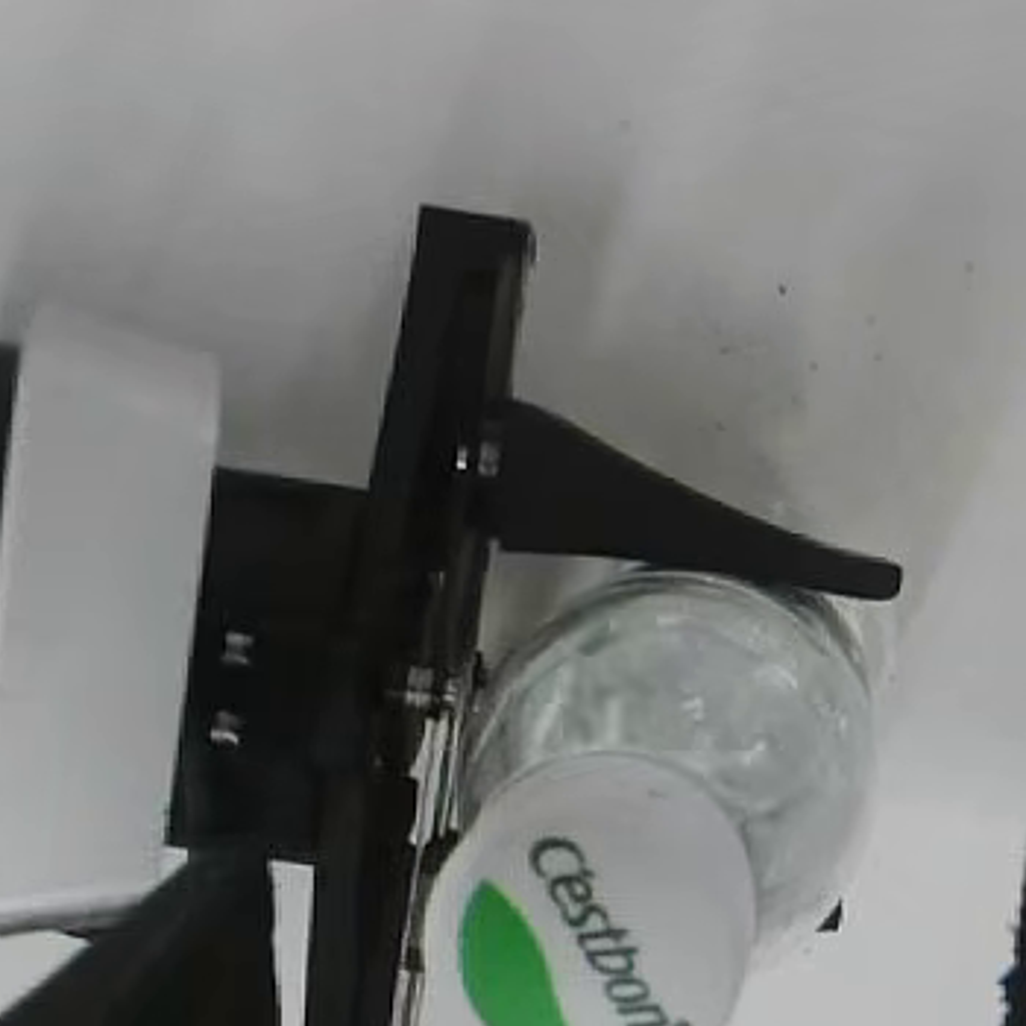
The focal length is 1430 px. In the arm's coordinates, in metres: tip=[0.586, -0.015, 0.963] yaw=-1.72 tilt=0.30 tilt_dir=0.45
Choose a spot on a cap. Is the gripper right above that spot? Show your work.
Cap: pixel (587, 927)
Where the gripper would land: (672, 892)
Error right in the image: about -0.008 m
Error up in the image: about -0.004 m
Image right, in the arm's axes = (cos(yaw), sin(yaw)) = (cos(-1.72), sin(-1.72)) = (-0.149, -0.989)
Image up, in the arm's axes = (-sin(yaw), cos(yaw)) = (0.989, -0.149)
Move = error right * image right + error up * image up = -0.008 * (-0.149, -0.989) + (-0.004) * (0.989, -0.149) = (-0.003, 0.009) m
New position = tip + move = (0.586, -0.015) + (-0.003, 0.009) = (0.583, -0.006) m
Distance to move = sqrt((-0.003)^2 + 0.009^2) = 0.009 m
Lined up (within 0.02 m)? 0.009 < 0.02, so yes
